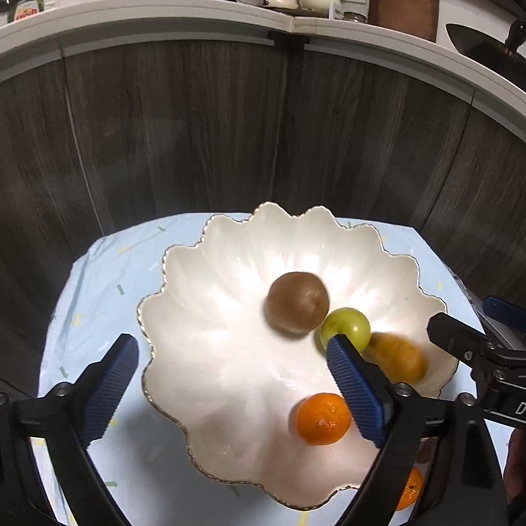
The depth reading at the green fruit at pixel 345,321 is 8.0 inches.
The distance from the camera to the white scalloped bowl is 8.3 inches.
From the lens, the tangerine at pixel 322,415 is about 6.1 inches away.
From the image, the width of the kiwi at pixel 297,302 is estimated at 2.2 inches.
